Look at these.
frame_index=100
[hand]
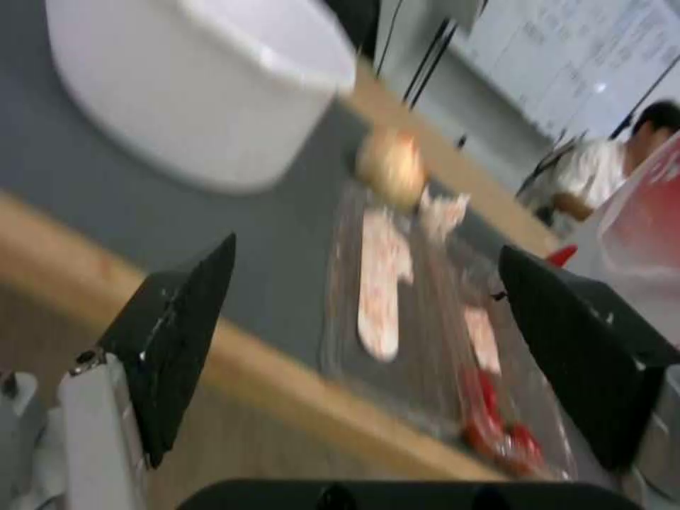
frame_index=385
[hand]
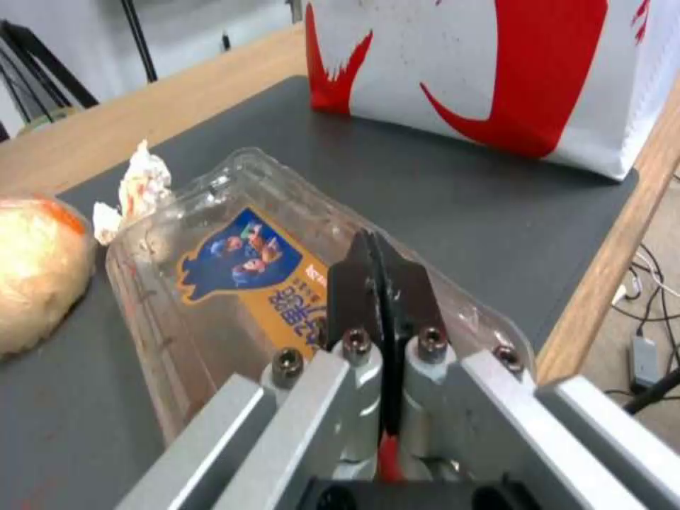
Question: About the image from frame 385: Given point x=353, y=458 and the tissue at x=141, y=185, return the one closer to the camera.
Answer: point x=353, y=458

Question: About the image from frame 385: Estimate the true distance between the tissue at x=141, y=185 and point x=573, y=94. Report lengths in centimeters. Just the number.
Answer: 27.0

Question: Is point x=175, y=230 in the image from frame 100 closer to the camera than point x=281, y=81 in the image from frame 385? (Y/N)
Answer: Y

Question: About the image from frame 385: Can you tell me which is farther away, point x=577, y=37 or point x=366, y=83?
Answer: point x=366, y=83

